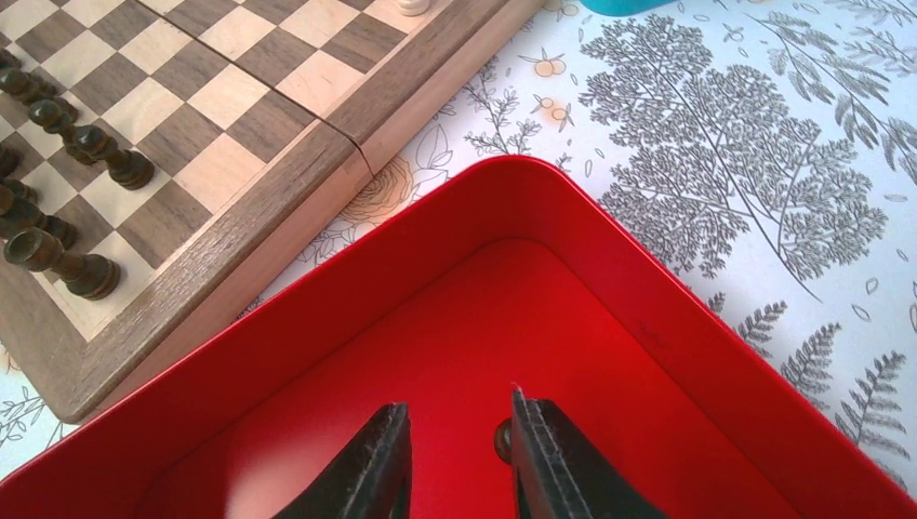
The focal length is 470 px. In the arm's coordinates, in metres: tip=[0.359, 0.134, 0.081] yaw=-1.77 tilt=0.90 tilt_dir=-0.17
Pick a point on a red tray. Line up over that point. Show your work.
Red tray: pixel (501, 291)
Spot straight below the gripper: (482, 454)
Offset right in the picture ~ 0.009 m
Offset up in the picture ~ 0.059 m
Picture right, in the arm's axes = (cos(yaw), sin(yaw)) = (cos(-1.77), sin(-1.77)) = (-0.198, -0.980)
Picture up, in the arm's axes = (-sin(yaw), cos(yaw)) = (0.980, -0.198)
Move = offset right * picture right + offset up * picture up = 0.009 * (-0.198, -0.980) + 0.059 * (0.980, -0.198) = (0.056, -0.021) m
Goal = tip + move = (0.359, 0.134) + (0.056, -0.021) = (0.415, 0.113) m
Distance to move = sqrt(0.056**2 + (-0.021)**2) = 0.060 m
Lined up to begin with (within 0.02 m)? 0.060 >= 0.02, so no
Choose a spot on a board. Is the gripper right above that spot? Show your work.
Board: pixel (268, 94)
Spot straight below the gripper: (482, 454)
Offset right in the picture ~ -0.092 m
Offset up in the picture ~ 0.148 m
Picture right, in the arm's axes = (cos(yaw), sin(yaw)) = (cos(-1.77), sin(-1.77)) = (-0.198, -0.980)
Picture up, in the arm's axes = (-sin(yaw), cos(yaw)) = (0.980, -0.198)
Move = offset right * picture right + offset up * picture up = -0.092 * (-0.198, -0.980) + 0.148 * (0.980, -0.198) = (0.163, 0.061) m
Goal = tip + move = (0.359, 0.134) + (0.163, 0.061) = (0.522, 0.195) m
Distance to move = sqrt(0.163**2 + 0.061**2) = 0.174 m
Lined up (within 0.02 m)? 0.174 >= 0.02, so no
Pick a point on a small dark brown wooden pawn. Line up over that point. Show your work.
Small dark brown wooden pawn: pixel (49, 116)
Spot straight below the gripper: (482, 454)
Offset right in the picture ~ -0.172 m
Offset up in the picture ~ 0.124 m
Picture right, in the arm's axes = (cos(yaw), sin(yaw)) = (cos(-1.77), sin(-1.77)) = (-0.198, -0.980)
Picture up, in the arm's axes = (-sin(yaw), cos(yaw)) = (0.980, -0.198)
Move = offset right * picture right + offset up * picture up = -0.172 * (-0.198, -0.980) + 0.124 * (0.980, -0.198) = (0.156, 0.144) m
Goal = tip + move = (0.359, 0.134) + (0.156, 0.144) = (0.515, 0.278) m
Distance to move = sqrt(0.156**2 + 0.144**2) = 0.212 m
Lined up to begin with (within 0.02 m)? 0.212 >= 0.02, so no
